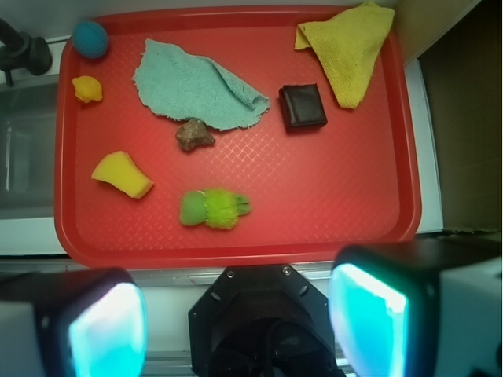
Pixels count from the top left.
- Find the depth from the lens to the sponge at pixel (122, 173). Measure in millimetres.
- 272 millimetres
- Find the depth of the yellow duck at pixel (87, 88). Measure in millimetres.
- 281 millimetres
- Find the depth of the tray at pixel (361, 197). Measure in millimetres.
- 297 millimetres
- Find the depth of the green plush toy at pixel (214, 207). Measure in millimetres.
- 261 millimetres
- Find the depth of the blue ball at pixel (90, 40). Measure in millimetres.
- 275 millimetres
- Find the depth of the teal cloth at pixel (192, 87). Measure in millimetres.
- 299 millimetres
